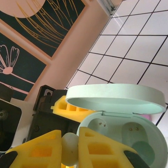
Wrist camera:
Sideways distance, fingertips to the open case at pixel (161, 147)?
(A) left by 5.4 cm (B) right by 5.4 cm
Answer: (B)
